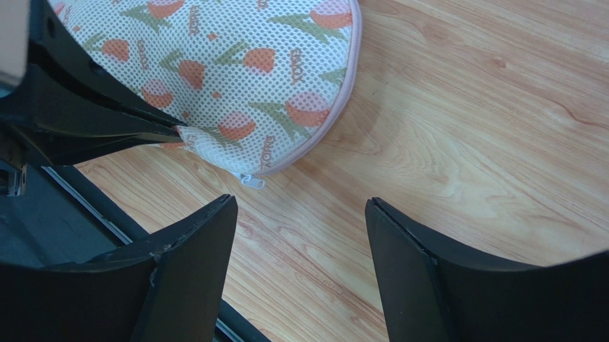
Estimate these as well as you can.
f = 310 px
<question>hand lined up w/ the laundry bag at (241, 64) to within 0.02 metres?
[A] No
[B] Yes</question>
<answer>[A] No</answer>
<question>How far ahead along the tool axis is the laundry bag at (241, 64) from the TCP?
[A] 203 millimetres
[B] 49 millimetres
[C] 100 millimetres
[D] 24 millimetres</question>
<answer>[C] 100 millimetres</answer>
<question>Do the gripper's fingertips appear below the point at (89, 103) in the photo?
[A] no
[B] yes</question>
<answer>[B] yes</answer>
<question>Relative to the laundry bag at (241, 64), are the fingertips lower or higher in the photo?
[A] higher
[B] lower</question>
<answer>[B] lower</answer>
